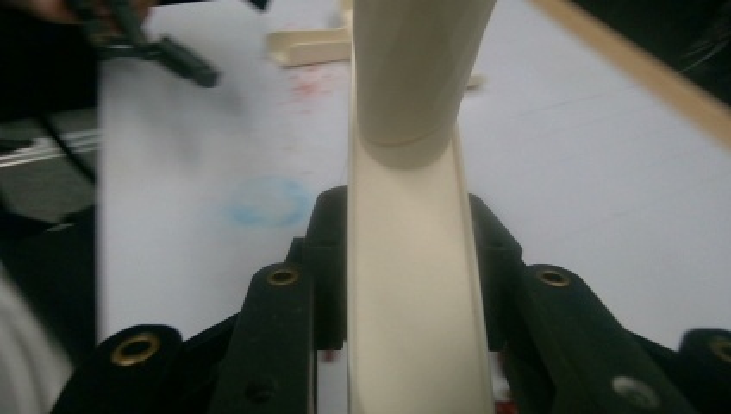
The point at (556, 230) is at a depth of 262 mm.
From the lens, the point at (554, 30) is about 438 mm away.
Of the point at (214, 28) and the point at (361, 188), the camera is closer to the point at (361, 188).
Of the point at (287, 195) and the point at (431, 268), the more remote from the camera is the point at (287, 195).
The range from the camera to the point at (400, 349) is 69 mm.
